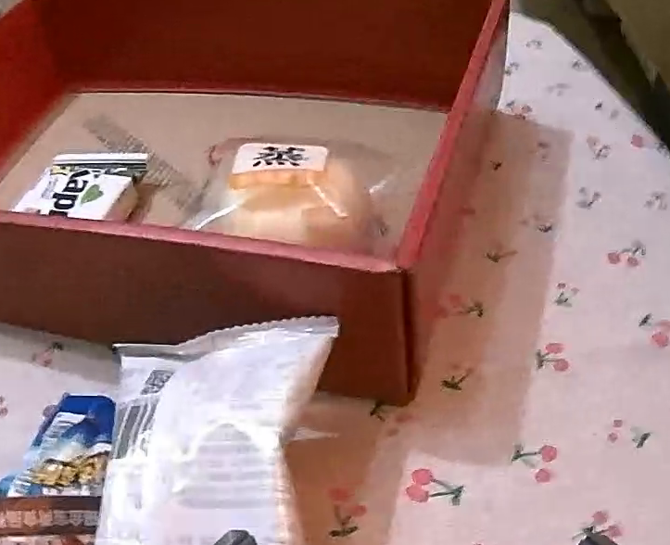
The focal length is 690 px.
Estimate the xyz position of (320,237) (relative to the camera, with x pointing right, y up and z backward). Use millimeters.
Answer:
(-5, 12, -234)

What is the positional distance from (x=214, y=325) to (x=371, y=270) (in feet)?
0.228

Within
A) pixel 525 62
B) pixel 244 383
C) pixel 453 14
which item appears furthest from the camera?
pixel 525 62

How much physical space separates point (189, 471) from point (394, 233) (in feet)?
0.485

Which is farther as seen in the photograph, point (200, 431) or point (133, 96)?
point (133, 96)

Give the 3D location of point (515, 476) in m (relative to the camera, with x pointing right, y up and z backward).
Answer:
(0.058, -0.065, -0.208)

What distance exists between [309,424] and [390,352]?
0.141 ft

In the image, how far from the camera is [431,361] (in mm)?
243

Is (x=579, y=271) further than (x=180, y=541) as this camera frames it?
Yes

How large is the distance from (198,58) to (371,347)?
23.7 centimetres

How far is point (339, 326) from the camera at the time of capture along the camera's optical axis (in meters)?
0.203

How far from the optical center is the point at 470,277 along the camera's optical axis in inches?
10.58

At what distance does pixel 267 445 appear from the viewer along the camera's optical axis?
0.556 feet

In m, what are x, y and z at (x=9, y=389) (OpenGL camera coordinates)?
(-0.134, -0.043, -0.256)

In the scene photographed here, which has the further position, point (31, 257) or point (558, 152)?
point (558, 152)

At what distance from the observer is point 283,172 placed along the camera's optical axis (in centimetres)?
24.4

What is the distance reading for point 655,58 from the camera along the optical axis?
40.0 centimetres

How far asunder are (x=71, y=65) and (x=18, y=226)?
221 mm

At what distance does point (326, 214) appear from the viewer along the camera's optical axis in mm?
236

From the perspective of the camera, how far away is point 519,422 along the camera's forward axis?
22.2cm

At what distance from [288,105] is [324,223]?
5.80 inches

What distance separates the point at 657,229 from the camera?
0.921ft

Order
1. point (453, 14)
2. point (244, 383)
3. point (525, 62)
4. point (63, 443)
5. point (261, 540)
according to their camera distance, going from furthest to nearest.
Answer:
point (525, 62) → point (453, 14) → point (63, 443) → point (244, 383) → point (261, 540)
